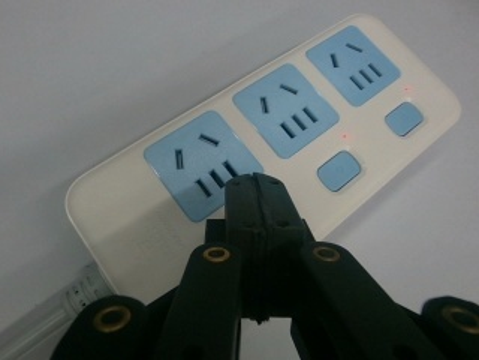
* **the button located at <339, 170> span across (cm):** 1.2
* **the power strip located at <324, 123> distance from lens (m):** 0.133
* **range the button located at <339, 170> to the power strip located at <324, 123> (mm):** 20
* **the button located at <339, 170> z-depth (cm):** 12.7
